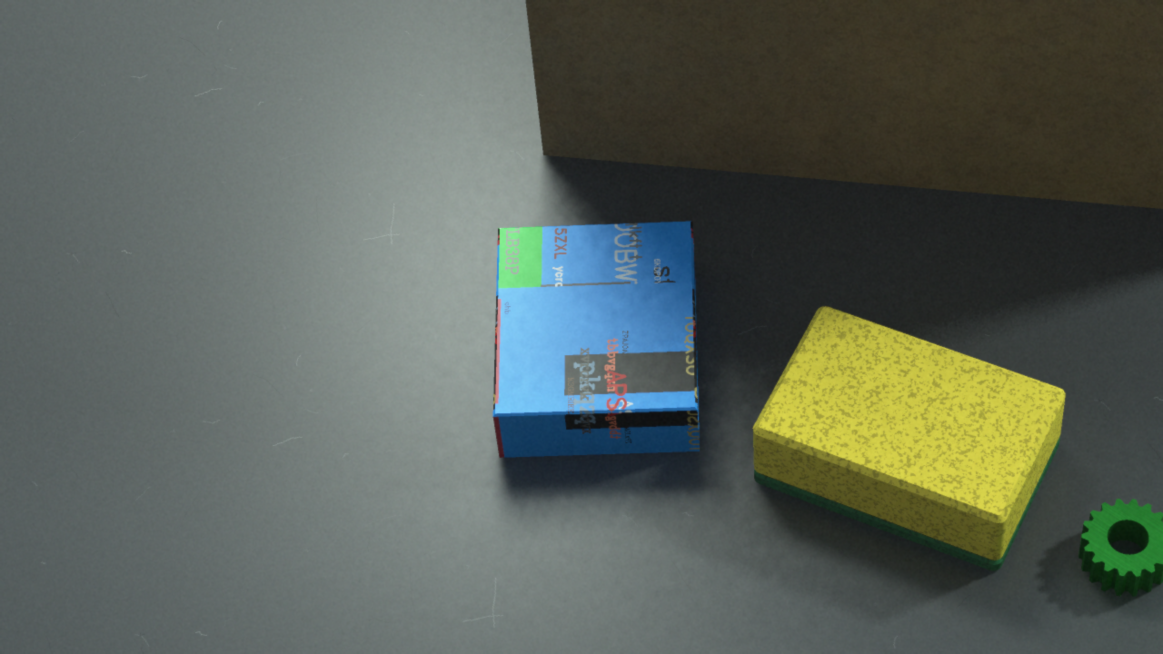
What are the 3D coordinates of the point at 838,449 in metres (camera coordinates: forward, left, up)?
(0.984, -0.088, -0.042)

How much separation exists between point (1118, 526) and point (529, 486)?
8.13 inches

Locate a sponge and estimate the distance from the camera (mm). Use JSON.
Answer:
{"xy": [908, 437], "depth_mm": 985}

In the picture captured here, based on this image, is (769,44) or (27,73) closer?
(769,44)

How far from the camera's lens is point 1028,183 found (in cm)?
108.0

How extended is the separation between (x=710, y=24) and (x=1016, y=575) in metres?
0.23

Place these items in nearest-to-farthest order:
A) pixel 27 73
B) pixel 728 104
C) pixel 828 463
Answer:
pixel 828 463 → pixel 728 104 → pixel 27 73

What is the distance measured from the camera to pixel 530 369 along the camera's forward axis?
101.9cm

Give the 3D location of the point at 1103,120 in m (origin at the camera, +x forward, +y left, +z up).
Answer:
(1.044, -0.190, 0.075)

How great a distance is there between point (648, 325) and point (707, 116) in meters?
0.10

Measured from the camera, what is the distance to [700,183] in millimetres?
1100

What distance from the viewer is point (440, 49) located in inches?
45.26

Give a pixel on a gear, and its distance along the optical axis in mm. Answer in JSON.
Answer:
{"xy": [1115, 562], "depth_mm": 974}

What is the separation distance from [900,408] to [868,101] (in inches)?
5.07

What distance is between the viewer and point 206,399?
3.459 ft

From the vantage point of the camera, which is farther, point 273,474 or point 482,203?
point 482,203

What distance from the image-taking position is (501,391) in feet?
3.33

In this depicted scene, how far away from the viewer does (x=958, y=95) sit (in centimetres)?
104.7

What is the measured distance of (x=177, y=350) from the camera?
1.07 meters
